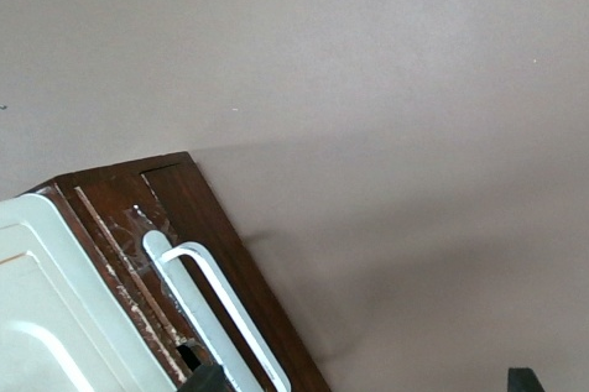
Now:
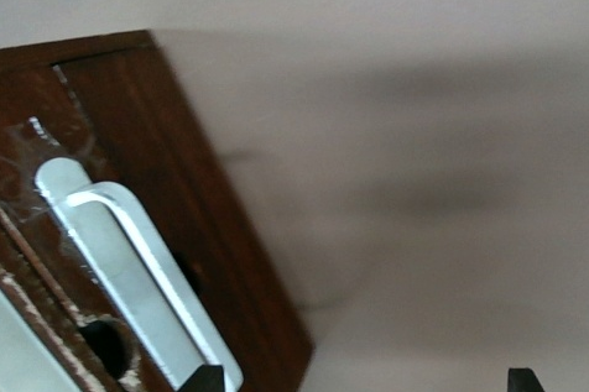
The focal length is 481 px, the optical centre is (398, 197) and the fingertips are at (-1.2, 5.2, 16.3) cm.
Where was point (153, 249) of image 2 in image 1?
[226, 289]
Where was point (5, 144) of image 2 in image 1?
[124, 220]
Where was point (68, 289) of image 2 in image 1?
[168, 318]
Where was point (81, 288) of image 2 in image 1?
[175, 318]
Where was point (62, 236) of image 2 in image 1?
[161, 282]
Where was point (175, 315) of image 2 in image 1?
[243, 342]
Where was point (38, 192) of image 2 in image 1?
[145, 251]
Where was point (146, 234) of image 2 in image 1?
[218, 275]
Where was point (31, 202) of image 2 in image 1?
[142, 257]
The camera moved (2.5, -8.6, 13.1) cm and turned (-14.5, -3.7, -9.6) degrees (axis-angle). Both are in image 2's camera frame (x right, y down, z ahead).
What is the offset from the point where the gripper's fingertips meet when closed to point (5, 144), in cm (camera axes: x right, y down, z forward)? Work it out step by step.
In image 1: (124, 220)
Lens distortion: small
Without the rotation = (124, 220) rotated by (14.5, 3.7, 9.6) degrees = (166, 55)
Disparity in x = 166 − 5 = 161 px
Pixels from centre = 166 − 398 = -232 px
Depth = (focal length × move right − pixels from centre × move ahead) / disparity = (481 × 2.5 − (-232) × 13.1) / 161 = (1202.5 − (-3039.2)) / 161 = 4241.7 / 161 = 26.3 cm
Right of the camera = (x − centre x) × depth / focal length = (5 − 398) × 26.3 / 481 = -21.5 cm
Down from the camera = (y − centre y) × depth / focal length = (144 − 197) × 26.3 / 481 = -2.9 cm
Offset = (right, down, depth) − fingertips = (-21.5, -2.9, 26.3) − (-1.2, 5.2, 16.3) = (-20.3, -8.1, 10.0) cm
Between the fingers? no
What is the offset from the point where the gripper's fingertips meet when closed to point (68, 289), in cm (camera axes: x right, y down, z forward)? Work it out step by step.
In image 1: (168, 318)
Lens distortion: small
Without the rotation = (168, 318) rotated by (14.5, 3.7, 9.6) degrees = (203, 157)
Disparity in x = 203 − 68 = 135 px
Pixels from centre = 203 − 398 = -195 px
Depth = (focal length × move right − pixels from centre × move ahead) / disparity = (481 × 2.5 − (-195) × 13.1) / 135 = (1202.5 − (-2554.5)) / 135 = 3757 / 135 = 27.8 cm
Right of the camera ≈ -19.2 cm
Down from the camera ≈ 5.4 cm
Offset = (right, down, depth) − fingertips = (-19.2, 5.4, 27.8) − (-1.2, 5.2, 16.3) = (-18.0, 0.2, 11.5) cm
Between the fingers? no
